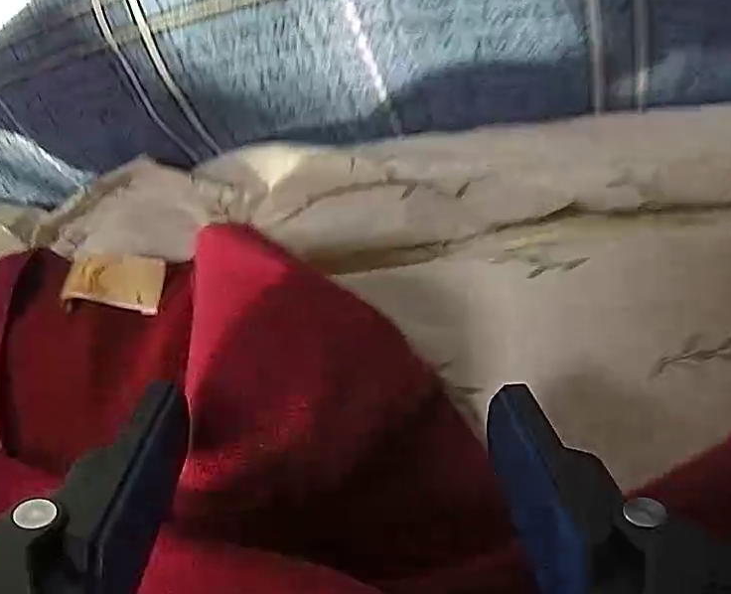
please estimate depth for the spot at (550,304)
(A) 0.152 m (B) 0.077 m
Answer:
A
Tell me how far into the scene the spot at (676,25) sits, measured from the camera.
(A) 0.153 m (B) 0.078 m
Answer:
A
The tan neck label located at (112,286) closer than the spot at (396,491)?
(A) No (B) Yes
Answer:
A
For this image, is the spot at (322,5) less than 0.07 m away from the camera?
(A) No (B) Yes
Answer:
A
